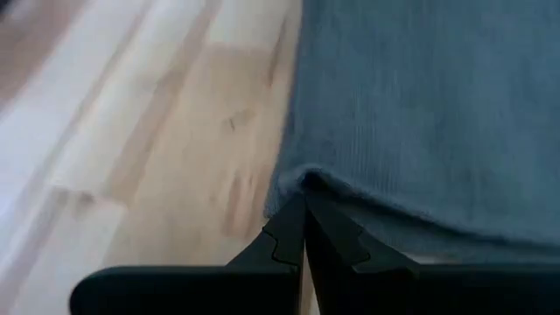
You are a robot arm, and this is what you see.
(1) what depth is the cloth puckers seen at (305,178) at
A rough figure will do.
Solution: 129 mm
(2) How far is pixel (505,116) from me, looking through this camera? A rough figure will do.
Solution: 140 mm
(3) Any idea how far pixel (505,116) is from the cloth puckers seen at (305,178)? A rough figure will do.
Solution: 105 mm
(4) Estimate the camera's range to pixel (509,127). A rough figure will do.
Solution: 137 mm
